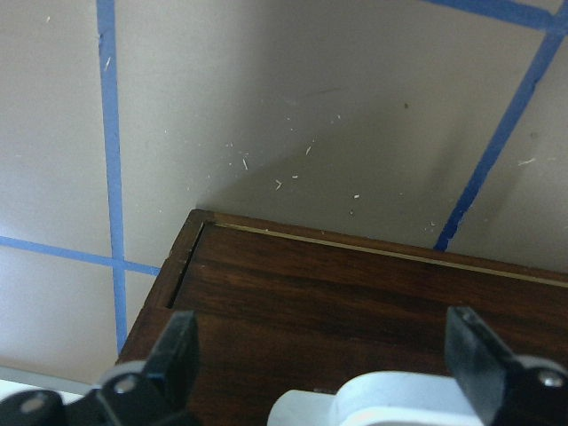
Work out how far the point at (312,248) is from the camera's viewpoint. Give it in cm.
roughly 28.2cm

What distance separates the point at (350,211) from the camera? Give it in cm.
roughly 29.1cm

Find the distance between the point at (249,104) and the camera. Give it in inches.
roughly 9.9in

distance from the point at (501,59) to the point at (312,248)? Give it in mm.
roughly 158mm

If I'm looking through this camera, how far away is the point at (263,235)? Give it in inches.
roughly 11.2in

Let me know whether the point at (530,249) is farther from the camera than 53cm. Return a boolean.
false

